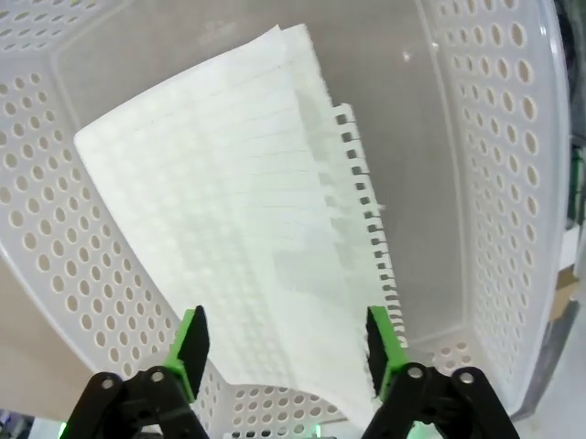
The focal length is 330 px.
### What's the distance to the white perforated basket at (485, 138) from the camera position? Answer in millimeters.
Roughly 122 mm from the viewpoint.

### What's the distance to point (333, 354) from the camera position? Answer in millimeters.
Roughly 223 mm from the viewpoint.

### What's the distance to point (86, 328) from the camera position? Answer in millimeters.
Roughly 135 mm from the viewpoint.

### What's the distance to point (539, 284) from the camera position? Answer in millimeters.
Roughly 107 mm from the viewpoint.

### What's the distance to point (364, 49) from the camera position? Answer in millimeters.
Roughly 130 mm from the viewpoint.

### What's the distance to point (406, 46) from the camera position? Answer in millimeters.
Roughly 129 mm from the viewpoint.

